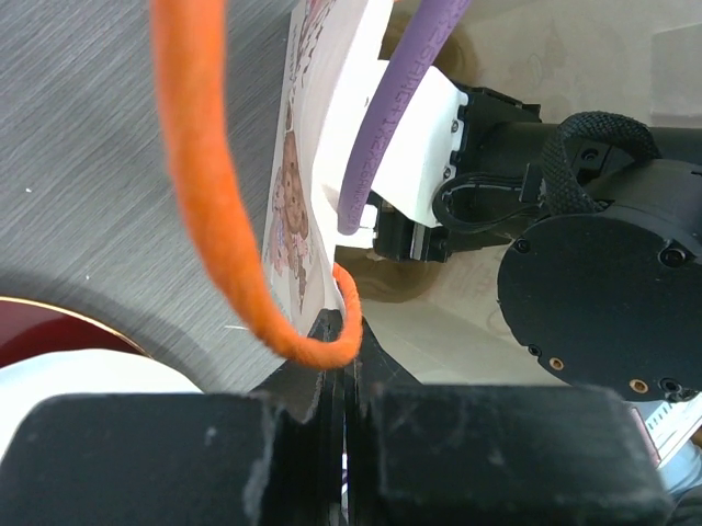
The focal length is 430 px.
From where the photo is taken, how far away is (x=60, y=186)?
0.308 metres

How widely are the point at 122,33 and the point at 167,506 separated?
14.01 inches

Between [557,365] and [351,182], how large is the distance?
0.084m

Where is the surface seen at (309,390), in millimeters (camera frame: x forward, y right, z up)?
(78, -8, -23)

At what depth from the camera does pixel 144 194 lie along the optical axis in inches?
12.96

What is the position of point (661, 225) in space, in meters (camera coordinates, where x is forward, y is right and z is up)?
(0.104, 0.076, 0.010)

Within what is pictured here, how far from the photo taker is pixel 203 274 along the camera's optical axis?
0.361 meters

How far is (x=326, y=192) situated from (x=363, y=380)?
7.9cm

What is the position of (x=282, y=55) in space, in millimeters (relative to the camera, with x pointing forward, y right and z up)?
(339, -55, 167)

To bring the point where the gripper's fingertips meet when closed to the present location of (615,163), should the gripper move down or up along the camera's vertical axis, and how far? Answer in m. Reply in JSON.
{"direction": "up", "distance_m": 0.057}

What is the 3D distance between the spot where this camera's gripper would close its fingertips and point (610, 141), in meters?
0.121

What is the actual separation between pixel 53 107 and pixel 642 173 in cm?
34.8

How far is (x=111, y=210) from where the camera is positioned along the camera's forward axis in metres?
0.324

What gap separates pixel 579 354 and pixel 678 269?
0.036 meters

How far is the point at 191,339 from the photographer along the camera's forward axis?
37.2 centimetres

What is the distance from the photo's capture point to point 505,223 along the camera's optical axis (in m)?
0.197

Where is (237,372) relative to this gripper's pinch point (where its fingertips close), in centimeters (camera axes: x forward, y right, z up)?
(24.5, -10.2, -8.0)

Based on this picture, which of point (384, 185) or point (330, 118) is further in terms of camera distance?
point (384, 185)

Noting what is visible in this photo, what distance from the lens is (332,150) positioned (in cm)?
14.1

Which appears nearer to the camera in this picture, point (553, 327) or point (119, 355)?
point (553, 327)

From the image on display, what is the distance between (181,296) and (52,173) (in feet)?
0.422

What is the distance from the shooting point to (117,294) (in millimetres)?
341

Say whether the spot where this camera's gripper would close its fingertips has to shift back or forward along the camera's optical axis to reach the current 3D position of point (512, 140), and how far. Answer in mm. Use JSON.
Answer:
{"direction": "forward", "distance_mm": 45}

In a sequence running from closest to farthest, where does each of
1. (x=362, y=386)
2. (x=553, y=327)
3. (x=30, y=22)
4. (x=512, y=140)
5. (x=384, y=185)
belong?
(x=362, y=386), (x=553, y=327), (x=384, y=185), (x=512, y=140), (x=30, y=22)

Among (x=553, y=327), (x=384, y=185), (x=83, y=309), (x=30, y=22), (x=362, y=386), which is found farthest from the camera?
(x=83, y=309)

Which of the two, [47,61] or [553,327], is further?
[47,61]

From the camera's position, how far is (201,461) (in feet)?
0.101
